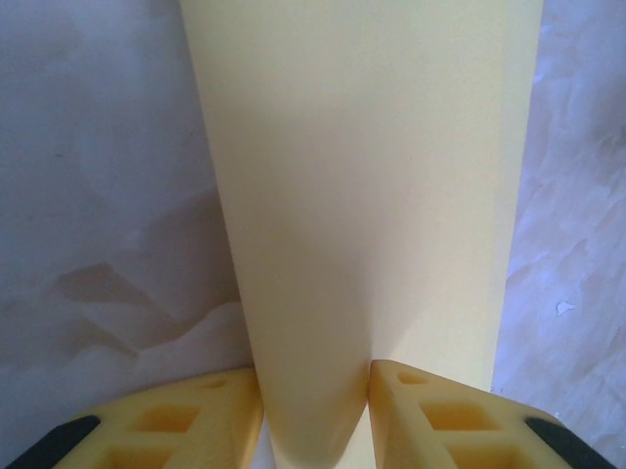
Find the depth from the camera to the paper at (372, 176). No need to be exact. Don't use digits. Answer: Three inches
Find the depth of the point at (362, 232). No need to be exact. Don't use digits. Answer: Three inches
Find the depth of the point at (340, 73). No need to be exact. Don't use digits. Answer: Three inches
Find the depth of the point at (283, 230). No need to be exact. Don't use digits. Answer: Three inches
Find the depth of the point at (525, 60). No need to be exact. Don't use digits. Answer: Four inches
